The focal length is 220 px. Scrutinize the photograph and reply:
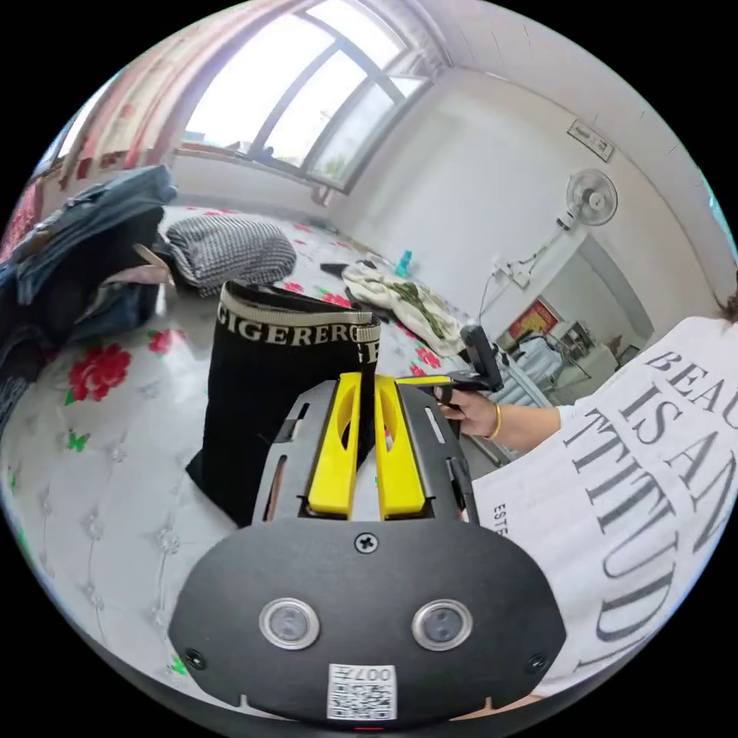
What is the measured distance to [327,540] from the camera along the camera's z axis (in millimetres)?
46

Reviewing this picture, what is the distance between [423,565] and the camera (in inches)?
1.59

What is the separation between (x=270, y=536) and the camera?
45mm

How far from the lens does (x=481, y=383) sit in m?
0.304

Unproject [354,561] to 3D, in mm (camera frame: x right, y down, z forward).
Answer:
(-4, 46, 42)

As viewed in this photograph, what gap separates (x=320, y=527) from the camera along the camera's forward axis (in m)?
0.049

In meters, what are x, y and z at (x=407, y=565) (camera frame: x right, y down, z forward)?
(0.009, 0.047, 0.041)

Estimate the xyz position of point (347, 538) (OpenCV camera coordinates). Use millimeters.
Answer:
(-7, 43, 47)

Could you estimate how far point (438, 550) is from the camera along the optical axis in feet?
0.144

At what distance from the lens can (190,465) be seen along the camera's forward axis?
18.8 cm

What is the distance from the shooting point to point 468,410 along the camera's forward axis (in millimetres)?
316

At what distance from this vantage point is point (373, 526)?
0.050 metres
